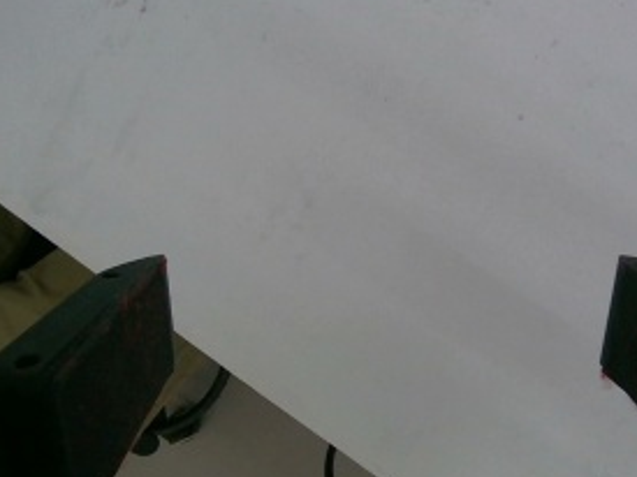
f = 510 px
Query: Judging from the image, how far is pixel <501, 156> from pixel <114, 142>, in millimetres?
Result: My estimate is 200 mm.
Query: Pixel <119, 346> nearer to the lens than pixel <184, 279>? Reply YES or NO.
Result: YES
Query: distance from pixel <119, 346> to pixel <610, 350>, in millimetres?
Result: I get 92 mm.
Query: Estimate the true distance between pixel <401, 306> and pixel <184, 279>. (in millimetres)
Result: My estimate is 113 mm.
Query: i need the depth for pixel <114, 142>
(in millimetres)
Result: Estimated at 277 mm.
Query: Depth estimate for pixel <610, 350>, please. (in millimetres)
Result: 98 mm, roughly.
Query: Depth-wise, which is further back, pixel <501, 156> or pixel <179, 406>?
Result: Pixel <179, 406> is further away.
